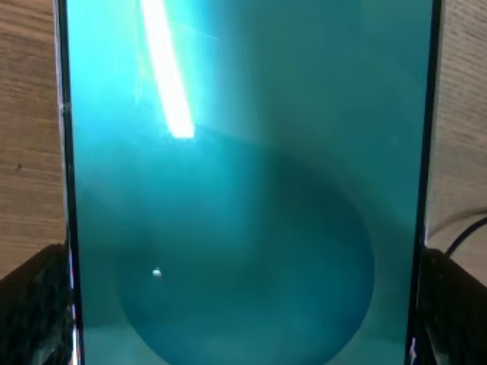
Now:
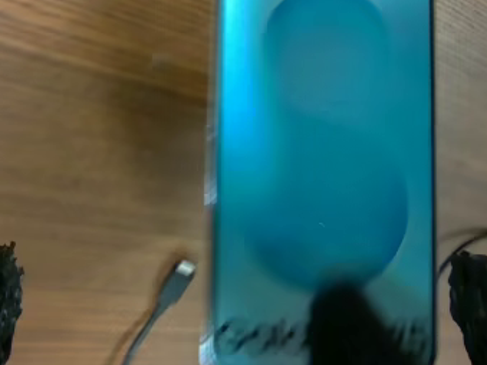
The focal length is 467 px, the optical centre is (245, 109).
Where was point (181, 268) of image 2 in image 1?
hidden
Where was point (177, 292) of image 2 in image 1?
hidden
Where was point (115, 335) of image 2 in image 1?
hidden
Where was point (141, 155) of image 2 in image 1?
hidden
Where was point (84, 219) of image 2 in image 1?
[36, 207]
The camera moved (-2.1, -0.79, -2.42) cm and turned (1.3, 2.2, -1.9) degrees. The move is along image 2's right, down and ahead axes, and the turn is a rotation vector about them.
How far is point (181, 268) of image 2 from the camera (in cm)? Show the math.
Same point in image 1: hidden, so can't triangulate
Depth ≈ 24.4 cm
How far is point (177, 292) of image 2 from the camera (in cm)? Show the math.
Same point in image 1: hidden, so can't triangulate
Depth ≈ 25.5 cm
